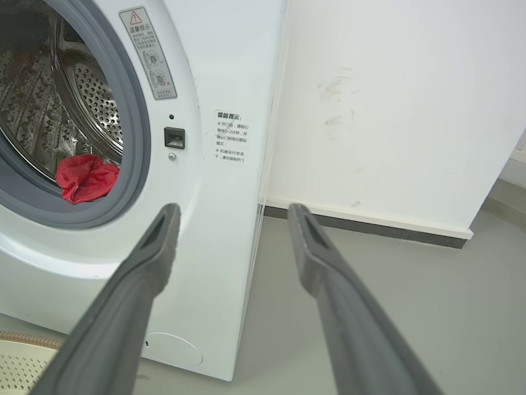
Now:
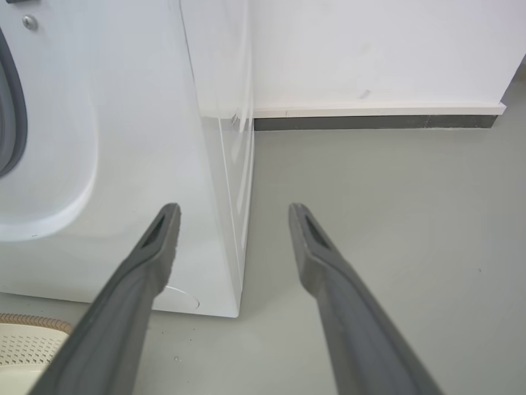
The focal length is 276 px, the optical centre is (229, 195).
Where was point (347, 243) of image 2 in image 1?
hidden
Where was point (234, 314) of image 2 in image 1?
[229, 377]
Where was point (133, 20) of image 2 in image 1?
[237, 175]
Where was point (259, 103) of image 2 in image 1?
[271, 194]
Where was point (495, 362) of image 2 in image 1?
out of view
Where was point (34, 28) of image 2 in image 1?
[173, 159]
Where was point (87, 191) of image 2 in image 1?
hidden
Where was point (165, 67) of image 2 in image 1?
[245, 198]
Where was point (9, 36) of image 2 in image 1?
[155, 158]
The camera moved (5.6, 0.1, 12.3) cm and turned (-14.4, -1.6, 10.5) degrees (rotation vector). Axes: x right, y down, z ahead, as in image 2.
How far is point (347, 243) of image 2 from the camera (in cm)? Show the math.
In image 1: hidden, so can't triangulate
Estimated depth ≈ 55.9 cm
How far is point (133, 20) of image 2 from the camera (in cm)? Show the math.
In image 1: (237, 175)
Lens distortion: small
Without the rotation = (237, 175) rotated by (14.4, 1.6, -10.5) degrees = (235, 101)
Disparity in x = 235 - 133 = 102 px
Pixels from centre = 235 - 229 = 6 px
Depth = (focal length * move right - pixels from centre * move ahead) / disparity = (276 * 5.6 - 6 * 12.3) / 102 = (1545.6 - 73.8) / 102 = 1471.8 / 102 = 14.4 cm
